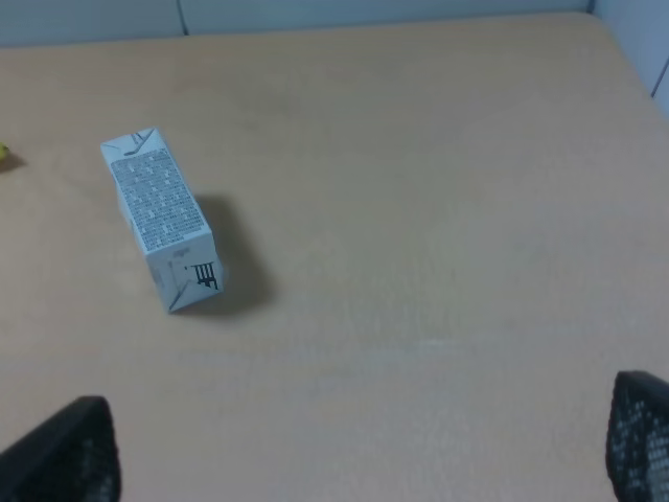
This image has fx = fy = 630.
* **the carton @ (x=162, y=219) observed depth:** 39.2 cm
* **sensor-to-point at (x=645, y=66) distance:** 60.1 cm
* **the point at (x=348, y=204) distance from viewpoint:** 49.7 cm
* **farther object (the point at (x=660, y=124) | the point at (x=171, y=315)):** The point at (x=660, y=124)
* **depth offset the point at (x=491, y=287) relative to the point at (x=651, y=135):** -10.4 cm
